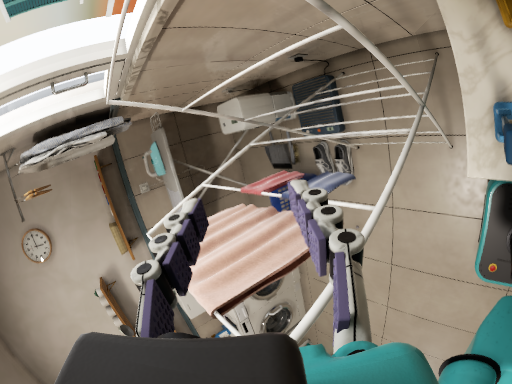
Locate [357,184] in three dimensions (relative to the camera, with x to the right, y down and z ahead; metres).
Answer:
(0.685, -0.051, 1.489)

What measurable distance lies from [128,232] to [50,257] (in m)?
0.800

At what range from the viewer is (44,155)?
2.705ft

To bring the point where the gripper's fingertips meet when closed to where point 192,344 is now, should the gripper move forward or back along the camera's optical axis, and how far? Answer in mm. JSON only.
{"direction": "back", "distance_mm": 127}

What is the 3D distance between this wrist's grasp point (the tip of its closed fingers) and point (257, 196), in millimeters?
2354

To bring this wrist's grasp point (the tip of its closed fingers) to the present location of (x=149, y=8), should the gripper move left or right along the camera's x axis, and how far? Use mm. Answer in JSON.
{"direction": "left", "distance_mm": 236}

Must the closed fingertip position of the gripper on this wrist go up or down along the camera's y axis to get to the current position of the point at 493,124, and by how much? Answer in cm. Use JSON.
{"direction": "up", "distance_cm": 13.2}

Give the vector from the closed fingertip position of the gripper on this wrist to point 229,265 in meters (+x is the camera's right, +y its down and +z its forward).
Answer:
(-0.042, 0.119, 0.264)

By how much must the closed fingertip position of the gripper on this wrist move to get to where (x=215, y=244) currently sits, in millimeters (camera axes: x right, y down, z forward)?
(-81, 97, 343)

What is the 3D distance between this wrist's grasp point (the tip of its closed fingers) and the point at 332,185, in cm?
32.5

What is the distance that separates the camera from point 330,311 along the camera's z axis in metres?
2.181

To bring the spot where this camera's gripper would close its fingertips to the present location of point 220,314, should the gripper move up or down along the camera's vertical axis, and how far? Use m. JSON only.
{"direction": "down", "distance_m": 0.155}

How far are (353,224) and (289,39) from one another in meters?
1.314

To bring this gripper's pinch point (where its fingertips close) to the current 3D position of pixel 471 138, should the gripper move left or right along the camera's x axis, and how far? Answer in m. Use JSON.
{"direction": "right", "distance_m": 0.395}

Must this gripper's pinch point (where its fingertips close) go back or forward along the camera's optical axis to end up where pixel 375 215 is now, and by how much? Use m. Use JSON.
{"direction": "forward", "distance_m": 0.149}

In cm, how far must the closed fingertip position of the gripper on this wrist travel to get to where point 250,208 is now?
51.0

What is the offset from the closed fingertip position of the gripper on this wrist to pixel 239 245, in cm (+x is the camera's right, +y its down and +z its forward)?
(-2.6, 8.9, 29.9)

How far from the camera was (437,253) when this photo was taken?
113.0 centimetres

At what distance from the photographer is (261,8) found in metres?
0.529

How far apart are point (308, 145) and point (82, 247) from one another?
2.076 meters
